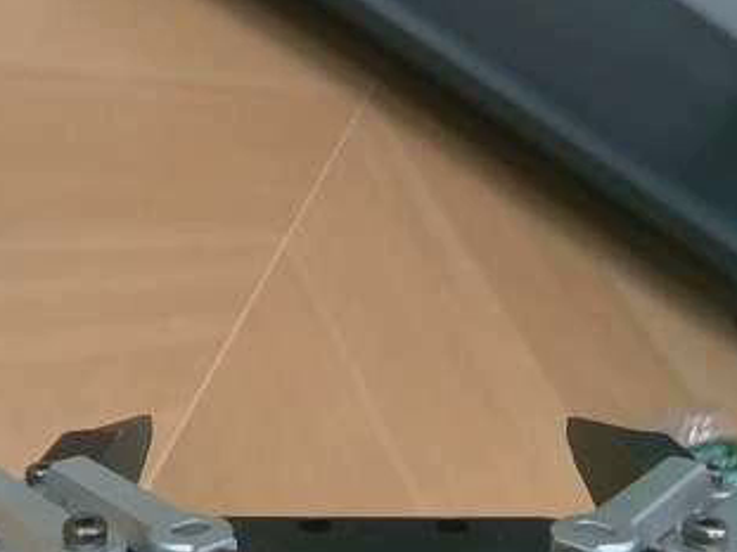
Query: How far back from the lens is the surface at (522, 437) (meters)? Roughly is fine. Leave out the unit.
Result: 0.54
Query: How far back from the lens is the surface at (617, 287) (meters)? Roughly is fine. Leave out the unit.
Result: 0.70
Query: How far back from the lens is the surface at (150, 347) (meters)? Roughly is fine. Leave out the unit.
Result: 0.45
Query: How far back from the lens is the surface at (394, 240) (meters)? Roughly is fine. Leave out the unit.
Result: 0.60
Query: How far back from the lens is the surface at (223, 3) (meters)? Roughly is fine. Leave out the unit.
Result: 0.68
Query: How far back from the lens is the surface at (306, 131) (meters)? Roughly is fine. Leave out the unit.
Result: 0.63
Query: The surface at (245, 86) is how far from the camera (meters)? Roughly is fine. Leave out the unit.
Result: 0.63
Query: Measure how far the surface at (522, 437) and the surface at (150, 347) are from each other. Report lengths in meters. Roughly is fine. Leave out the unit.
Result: 0.22
